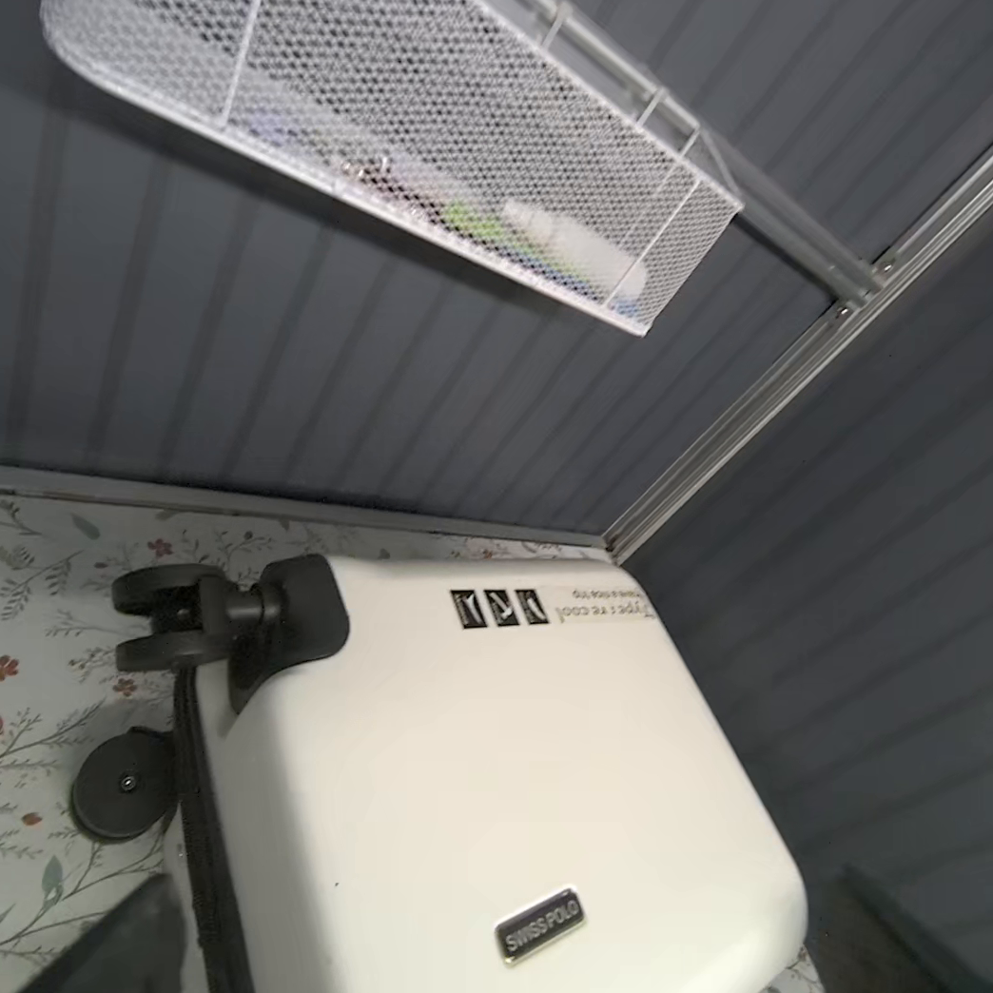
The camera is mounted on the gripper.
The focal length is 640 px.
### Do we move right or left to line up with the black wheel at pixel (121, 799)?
Left.

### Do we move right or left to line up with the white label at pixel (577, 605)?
Right.

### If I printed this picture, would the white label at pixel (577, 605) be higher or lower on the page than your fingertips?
Higher.

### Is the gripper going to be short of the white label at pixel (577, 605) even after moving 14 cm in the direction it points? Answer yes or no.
Yes.

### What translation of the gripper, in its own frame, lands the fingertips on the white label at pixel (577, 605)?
63 mm to the right; 165 mm down; 343 mm forward.

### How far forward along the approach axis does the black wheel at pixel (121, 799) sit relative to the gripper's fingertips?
230 mm.

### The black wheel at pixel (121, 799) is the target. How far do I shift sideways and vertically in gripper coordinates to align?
232 mm to the left; 225 mm down.

